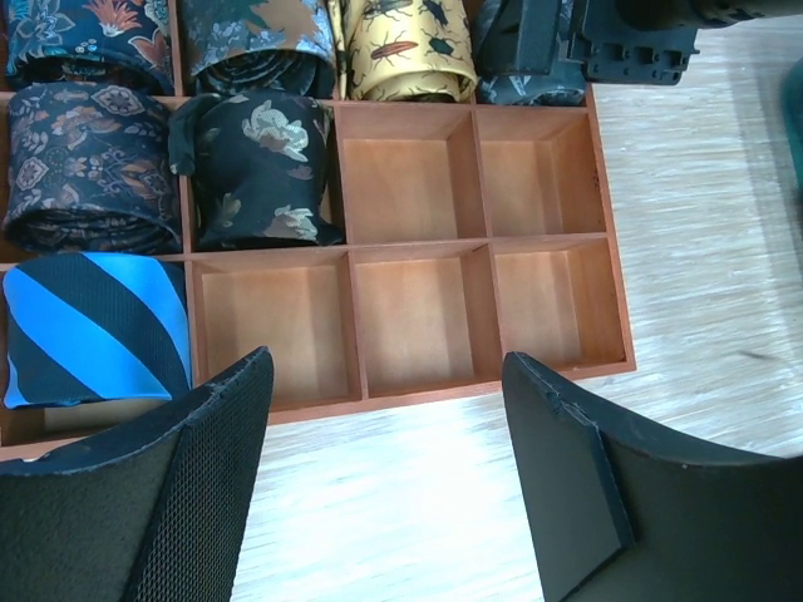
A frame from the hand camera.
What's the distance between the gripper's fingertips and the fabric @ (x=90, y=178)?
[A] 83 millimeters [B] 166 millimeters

[B]

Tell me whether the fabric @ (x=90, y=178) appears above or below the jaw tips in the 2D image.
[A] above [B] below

[A]

